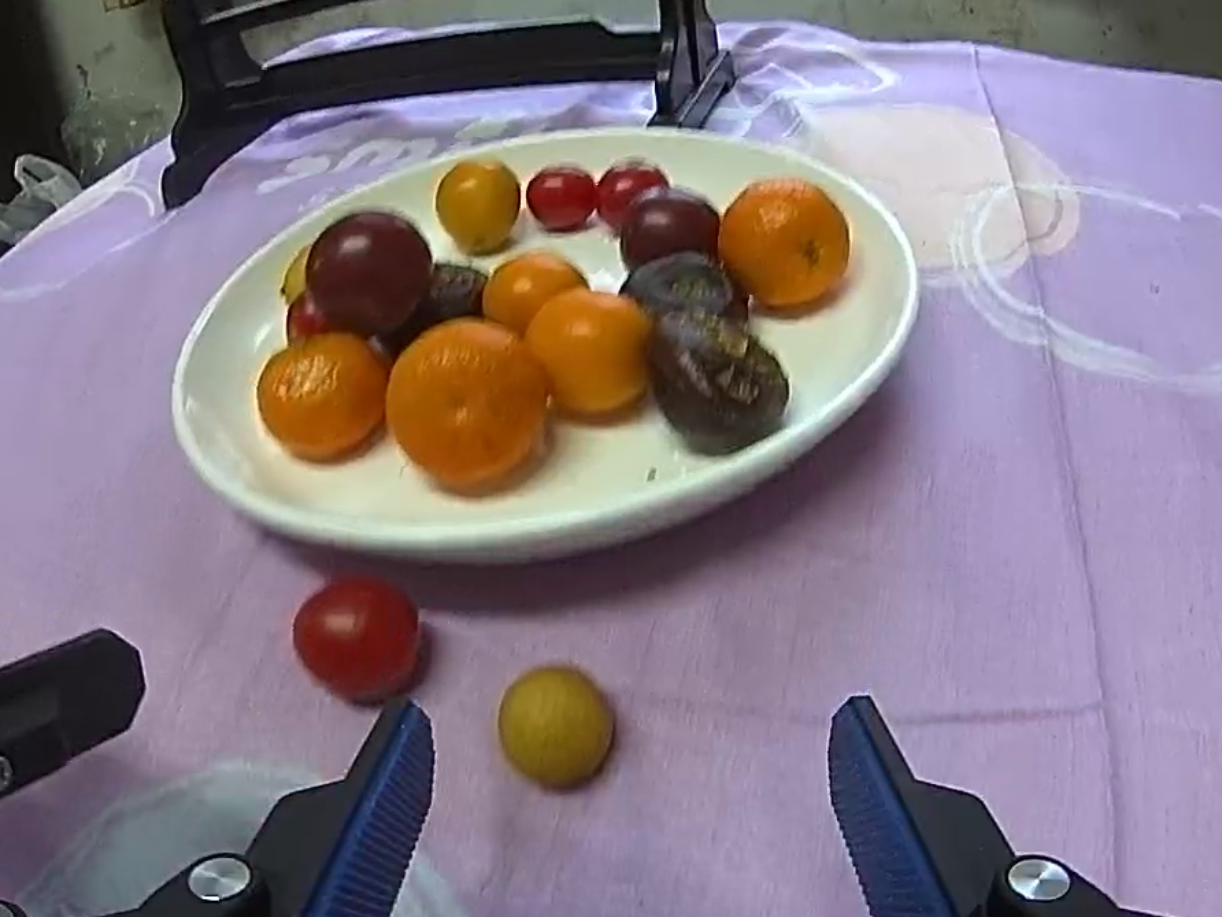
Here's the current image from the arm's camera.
which is nearer, the white oval plate or the small yellow fruit
Of the small yellow fruit and the white oval plate, the one nearer the lens is the small yellow fruit.
How wide must the gripper open to fit around the small yellow fruit (cm)?
The small yellow fruit is roughly 2.6 centimeters across.
Taking depth into account, what's the distance between the small yellow fruit at column 554, row 727 and the white oval plate at column 217, row 444 (cm)?
In the real scene, the small yellow fruit and the white oval plate are separated by 14.7 centimeters, point to point.
How far from the camera would you say the loose red tomato is (cm)?
The camera sees the loose red tomato at a depth of 18.7 centimeters.
